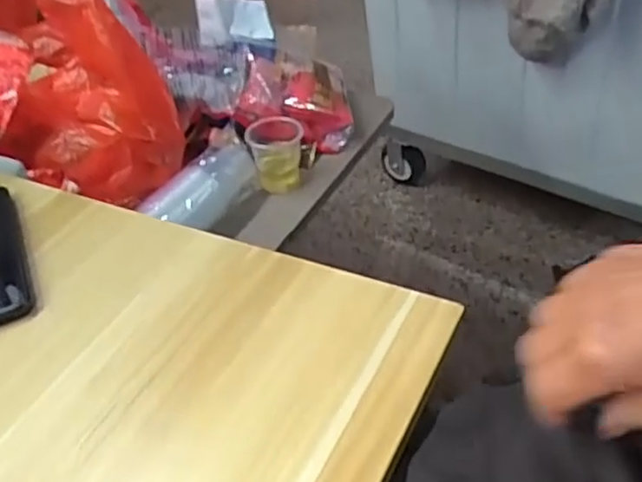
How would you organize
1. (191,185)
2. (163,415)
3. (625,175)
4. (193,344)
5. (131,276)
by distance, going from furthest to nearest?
(625,175) → (191,185) → (131,276) → (193,344) → (163,415)

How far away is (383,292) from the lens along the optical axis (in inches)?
17.61

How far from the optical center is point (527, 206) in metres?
1.473

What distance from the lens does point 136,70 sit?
0.767m

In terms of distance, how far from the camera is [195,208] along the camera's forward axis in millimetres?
750

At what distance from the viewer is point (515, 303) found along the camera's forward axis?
1.345 m

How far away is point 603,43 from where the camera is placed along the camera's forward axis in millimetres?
1078

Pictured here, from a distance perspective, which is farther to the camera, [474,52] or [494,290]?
[494,290]

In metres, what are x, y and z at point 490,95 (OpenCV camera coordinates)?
(0.300, -0.257, 1.217)

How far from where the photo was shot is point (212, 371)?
1.345ft

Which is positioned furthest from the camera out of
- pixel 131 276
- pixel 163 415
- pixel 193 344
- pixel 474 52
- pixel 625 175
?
pixel 625 175

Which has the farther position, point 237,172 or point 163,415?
point 237,172

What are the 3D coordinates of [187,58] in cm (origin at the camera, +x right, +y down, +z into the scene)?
(-17.4, -23.9, 90.0)

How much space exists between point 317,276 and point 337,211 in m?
1.122

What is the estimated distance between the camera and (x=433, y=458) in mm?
361

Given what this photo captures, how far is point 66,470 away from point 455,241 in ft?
3.943

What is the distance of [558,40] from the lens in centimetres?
106.9

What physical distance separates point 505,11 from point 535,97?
182mm

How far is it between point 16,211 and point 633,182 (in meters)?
1.116

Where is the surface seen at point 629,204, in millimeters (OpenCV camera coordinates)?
(589, -70, 1311)

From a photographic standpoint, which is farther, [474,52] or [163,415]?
[474,52]

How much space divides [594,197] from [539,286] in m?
0.209

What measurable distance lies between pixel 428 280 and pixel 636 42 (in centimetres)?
59.4
